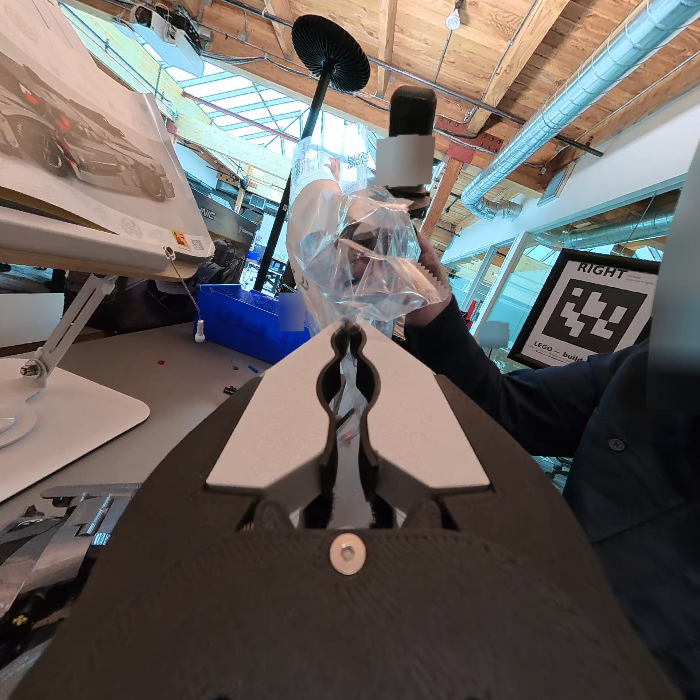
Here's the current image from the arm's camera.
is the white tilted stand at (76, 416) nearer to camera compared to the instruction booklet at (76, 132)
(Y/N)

N

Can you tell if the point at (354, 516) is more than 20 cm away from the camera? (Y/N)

Y

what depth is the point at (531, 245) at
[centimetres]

394.2 cm

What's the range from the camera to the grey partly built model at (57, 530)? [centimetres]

14.7 cm

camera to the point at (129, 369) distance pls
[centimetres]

39.2 cm

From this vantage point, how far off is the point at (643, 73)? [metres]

2.481 m

